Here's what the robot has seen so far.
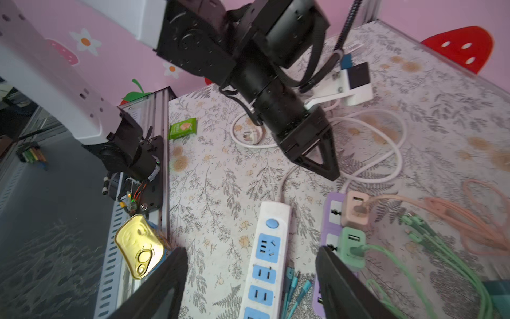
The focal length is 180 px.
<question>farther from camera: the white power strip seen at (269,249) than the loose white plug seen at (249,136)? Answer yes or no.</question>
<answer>No</answer>
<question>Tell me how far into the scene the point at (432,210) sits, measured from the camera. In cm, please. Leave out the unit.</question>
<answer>28.9</answer>
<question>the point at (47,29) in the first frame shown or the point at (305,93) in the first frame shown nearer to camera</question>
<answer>point at (305,93) in the first frame shown</answer>
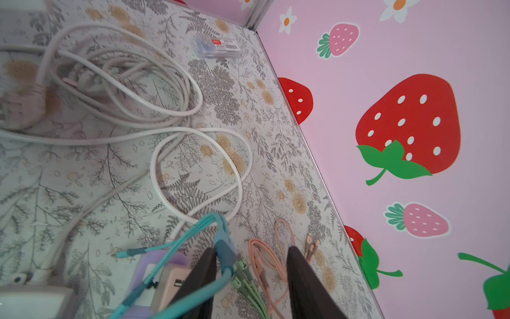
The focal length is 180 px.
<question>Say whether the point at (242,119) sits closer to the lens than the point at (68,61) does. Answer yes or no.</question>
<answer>No</answer>
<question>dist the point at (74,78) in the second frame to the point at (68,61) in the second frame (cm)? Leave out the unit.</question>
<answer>2.4</answer>
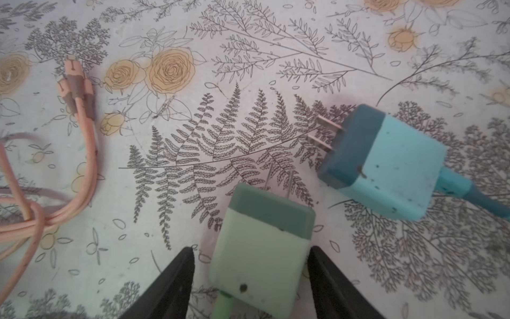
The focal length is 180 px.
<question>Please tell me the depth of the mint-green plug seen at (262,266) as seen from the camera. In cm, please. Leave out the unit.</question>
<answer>8.0</answer>
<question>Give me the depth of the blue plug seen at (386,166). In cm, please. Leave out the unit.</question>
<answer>8.6</answer>
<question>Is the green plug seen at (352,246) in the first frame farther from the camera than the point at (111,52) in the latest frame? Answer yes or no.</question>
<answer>Yes</answer>
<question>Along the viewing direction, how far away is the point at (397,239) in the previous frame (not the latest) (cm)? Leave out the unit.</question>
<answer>41.0</answer>
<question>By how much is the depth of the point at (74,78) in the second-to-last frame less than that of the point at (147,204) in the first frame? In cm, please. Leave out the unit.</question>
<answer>15.8</answer>
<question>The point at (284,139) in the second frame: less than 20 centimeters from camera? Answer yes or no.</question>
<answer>No</answer>
